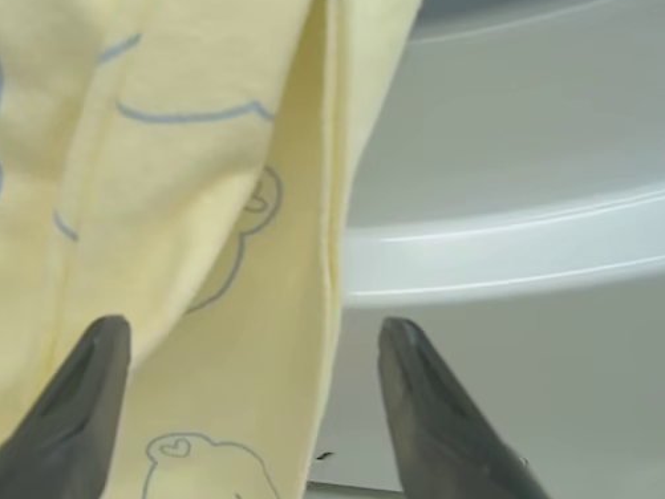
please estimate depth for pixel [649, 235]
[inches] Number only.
7.1
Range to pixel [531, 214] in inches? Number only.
7.3
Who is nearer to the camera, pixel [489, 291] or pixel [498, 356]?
pixel [489, 291]
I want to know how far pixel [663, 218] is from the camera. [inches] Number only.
7.1
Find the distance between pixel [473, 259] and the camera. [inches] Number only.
7.6
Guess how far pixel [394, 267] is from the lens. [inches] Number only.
7.7
